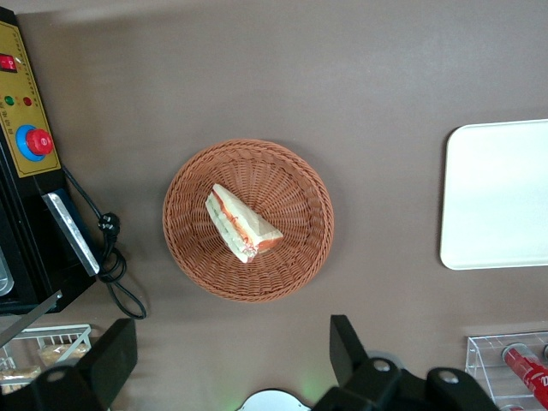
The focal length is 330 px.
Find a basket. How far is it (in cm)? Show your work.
Location: (301, 188)
Opposite edges: (162, 221), (333, 221)
Apparent size = 333 - 162 = 171 px
True size ~ 29.3 cm
Distance from the camera = focal length * true size / apparent size = 330 * 29.3 / 171 = 56.5 cm
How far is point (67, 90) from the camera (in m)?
0.58
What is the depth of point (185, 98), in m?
0.57
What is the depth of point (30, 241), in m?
0.52
